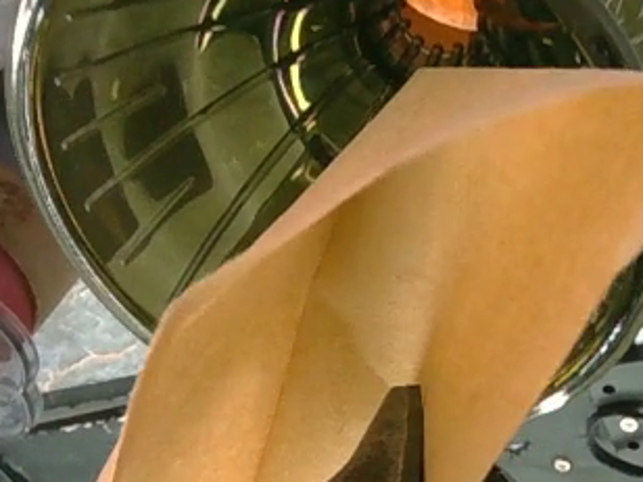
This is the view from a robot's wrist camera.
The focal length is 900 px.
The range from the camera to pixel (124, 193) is 6.7 in.
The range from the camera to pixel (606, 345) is 5.5 in.
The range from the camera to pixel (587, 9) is 4.3 in.
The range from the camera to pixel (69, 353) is 21.1 in.
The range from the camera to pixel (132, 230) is 6.7 in.
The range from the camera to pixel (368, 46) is 7.8 in.
